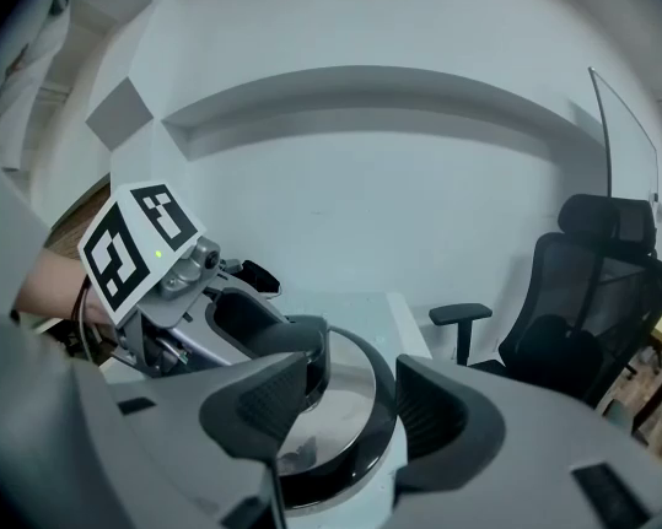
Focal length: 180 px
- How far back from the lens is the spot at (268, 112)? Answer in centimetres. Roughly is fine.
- 57 centimetres
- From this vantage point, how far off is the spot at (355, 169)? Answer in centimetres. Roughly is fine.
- 60 centimetres
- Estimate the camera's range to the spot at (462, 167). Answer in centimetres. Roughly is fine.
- 54 centimetres
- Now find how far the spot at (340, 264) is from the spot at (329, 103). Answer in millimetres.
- 593 millimetres
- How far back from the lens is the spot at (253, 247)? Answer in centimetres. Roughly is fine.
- 72 centimetres
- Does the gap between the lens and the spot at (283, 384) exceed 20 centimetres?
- nope
